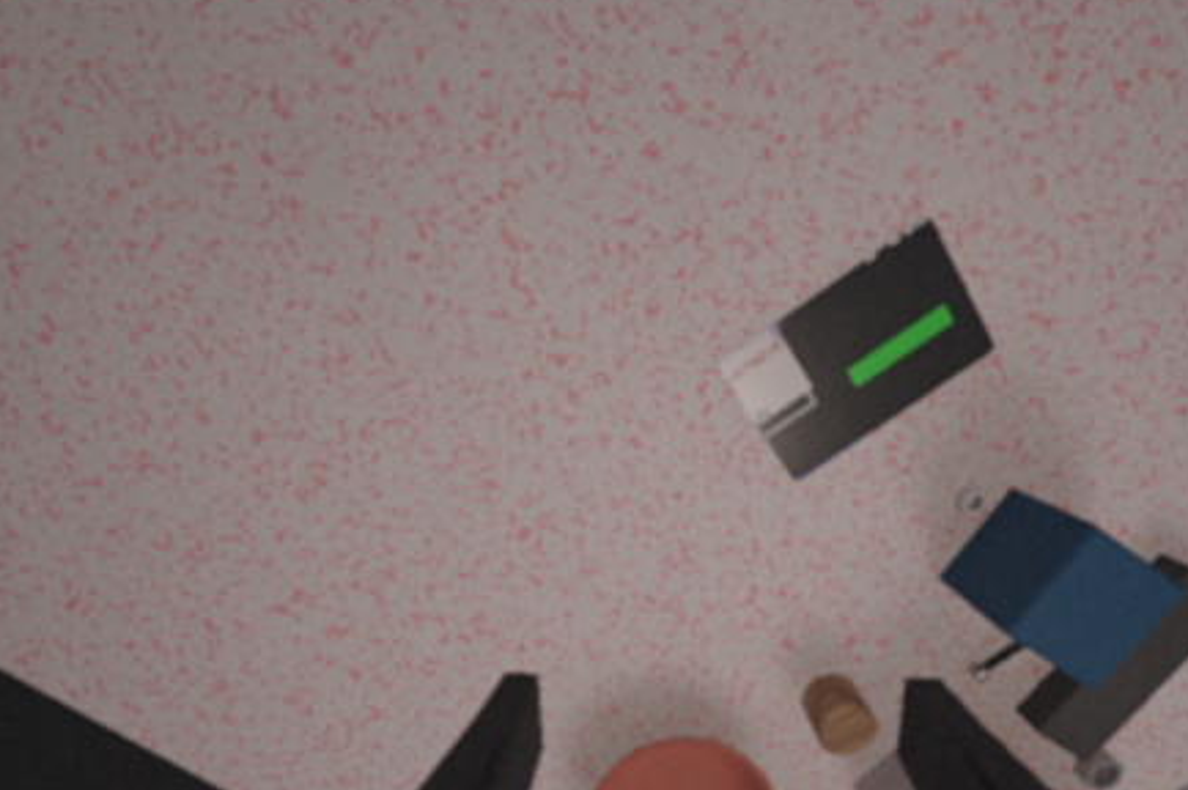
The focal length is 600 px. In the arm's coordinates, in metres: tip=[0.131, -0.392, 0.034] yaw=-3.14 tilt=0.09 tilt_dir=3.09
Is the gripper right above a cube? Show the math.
Cube: pixel (1060, 585)
Where the gripper would land: (675, 542)
Offset right in the image ~ 0.121 m
Offset up in the image ~ -0.001 m
Image right, in the arm's axes = (cos(yaw), sin(yaw)) = (cos(-3.14), sin(-3.14)) = (-1.000, -0.002)
Image up, in the arm's axes = (-sin(yaw), cos(yaw)) = (0.002, -1.000)
Move = offset right * image right + offset up * image up = 0.121 * (-1.000, -0.002) + (-0.001) * (0.002, -1.000) = (-0.121, 0.001) m
New position = tip + move = (0.131, -0.392) + (-0.121, 0.001) = (0.010, -0.391) m
Distance to move = sqrt((-0.121)**2 + 0.001**2) = 0.121 m
Lined up (within 0.02 m)? 0.121 >= 0.02, so no
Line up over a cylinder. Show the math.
Cylinder: pixel (838, 714)
Where the gripper would land: (675, 542)
Offset right in the image ~ 0.061 m
Offset up in the image ~ -0.063 m
Image right, in the arm's axes = (cos(yaw), sin(yaw)) = (cos(-3.14), sin(-3.14)) = (-1.000, -0.002)
Image up, in the arm's axes = (-sin(yaw), cos(yaw)) = (0.002, -1.000)
Move = offset right * image right + offset up * image up = 0.061 * (-1.000, -0.002) + (-0.063) * (0.002, -1.000) = (-0.061, 0.063) m
New position = tip + move = (0.131, -0.392) + (-0.061, 0.063) = (0.070, -0.329) m
Distance to move = sqrt((-0.061)**2 + 0.063**2) = 0.088 m
Lined up before the move (within 0.02 m)? 0.088 >= 0.02, so no
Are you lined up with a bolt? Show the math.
Bolt: pixel (994, 662)
Where the gripper would land: (675, 542)
Offset right in the image ~ 0.132 m
Offset up in the image ~ -0.055 m
Image right, in the arm's axes = (cos(yaw), sin(yaw)) = (cos(-3.14), sin(-3.14)) = (-1.000, -0.002)
Image up, in the arm's axes = (-sin(yaw), cos(yaw)) = (0.002, -1.000)
Move = offset right * image right + offset up * image up = 0.132 * (-1.000, -0.002) + (-0.055) * (0.002, -1.000) = (-0.132, 0.055) m
New position = tip + move = (0.131, -0.392) + (-0.132, 0.055) = (-0.001, -0.337) m
Distance to move = sqrt((-0.132)**2 + 0.055**2) = 0.143 m
Lined up (within 0.02 m)? 0.143 >= 0.02, so no
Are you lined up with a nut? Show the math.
Nut: pixel (978, 500)
Where the gripper would land: (675, 542)
Offset right in the image ~ 0.116 m
Offset up in the image ~ 0.015 m
Image right, in the arm's axes = (cos(yaw), sin(yaw)) = (cos(-3.14), sin(-3.14)) = (-1.000, -0.002)
Image up, in the arm's axes = (-sin(yaw), cos(yaw)) = (0.002, -1.000)
Move = offset right * image right + offset up * image up = 0.116 * (-1.000, -0.002) + 0.015 * (0.002, -1.000) = (-0.116, -0.015) m
New position = tip + move = (0.131, -0.392) + (-0.116, -0.015) = (0.015, -0.407) m
Distance to move = sqrt((-0.116)**2 + (-0.015)**2) = 0.117 m
Lined up (within 0.02 m)? 0.117 >= 0.02, so no
